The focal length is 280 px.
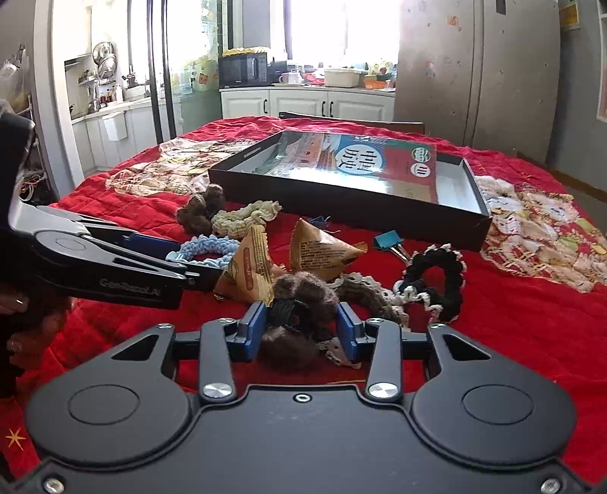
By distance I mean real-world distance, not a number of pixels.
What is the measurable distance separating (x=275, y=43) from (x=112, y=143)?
207.8 centimetres

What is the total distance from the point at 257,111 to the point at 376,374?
7.115 ft

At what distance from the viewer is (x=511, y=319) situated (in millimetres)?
171

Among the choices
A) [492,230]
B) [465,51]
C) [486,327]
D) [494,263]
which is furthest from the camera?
[465,51]

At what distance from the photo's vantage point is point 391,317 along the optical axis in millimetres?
172

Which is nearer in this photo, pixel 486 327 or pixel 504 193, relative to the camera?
pixel 486 327

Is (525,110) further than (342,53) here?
No

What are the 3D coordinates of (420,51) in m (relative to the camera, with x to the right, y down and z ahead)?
(0.581, -0.920, 1.076)

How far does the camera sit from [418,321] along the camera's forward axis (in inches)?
6.91

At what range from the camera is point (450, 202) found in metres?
0.33

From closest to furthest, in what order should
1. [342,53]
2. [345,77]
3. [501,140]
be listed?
1. [501,140]
2. [345,77]
3. [342,53]

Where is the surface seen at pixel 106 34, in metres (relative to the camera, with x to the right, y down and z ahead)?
(-2.641, -2.772, 2.327)

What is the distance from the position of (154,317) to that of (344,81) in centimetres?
195.4

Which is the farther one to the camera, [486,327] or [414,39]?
[414,39]

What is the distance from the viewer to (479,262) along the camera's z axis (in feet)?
0.76

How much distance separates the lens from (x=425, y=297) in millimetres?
160

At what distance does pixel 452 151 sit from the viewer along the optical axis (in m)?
0.54

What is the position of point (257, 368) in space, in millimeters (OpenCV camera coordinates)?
(-27, 76, 154)

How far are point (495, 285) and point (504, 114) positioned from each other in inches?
53.96

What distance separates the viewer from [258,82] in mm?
1842

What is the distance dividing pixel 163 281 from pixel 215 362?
0.08 meters

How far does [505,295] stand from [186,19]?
246.5cm

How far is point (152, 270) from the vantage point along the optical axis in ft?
0.43
